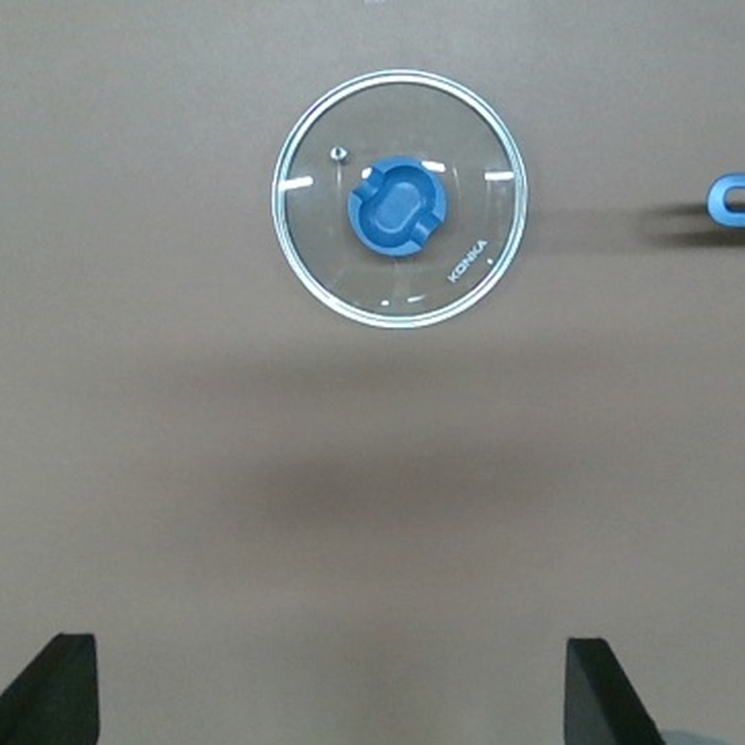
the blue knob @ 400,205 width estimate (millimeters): 52
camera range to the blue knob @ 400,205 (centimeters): 49.6
